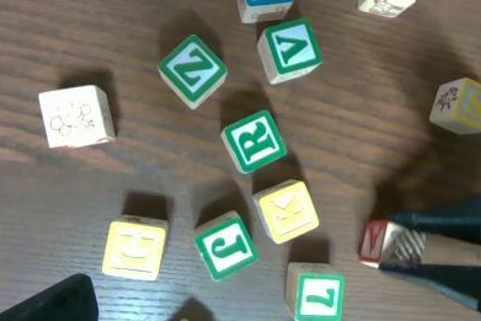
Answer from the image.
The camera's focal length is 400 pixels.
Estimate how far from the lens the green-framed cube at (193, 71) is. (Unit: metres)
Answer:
0.233 m
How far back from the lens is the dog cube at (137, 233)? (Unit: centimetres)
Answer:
22.4 cm
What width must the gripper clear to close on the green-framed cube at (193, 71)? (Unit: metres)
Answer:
0.031 m
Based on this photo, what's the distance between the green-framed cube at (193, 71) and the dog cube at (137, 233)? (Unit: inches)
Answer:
3.8 in
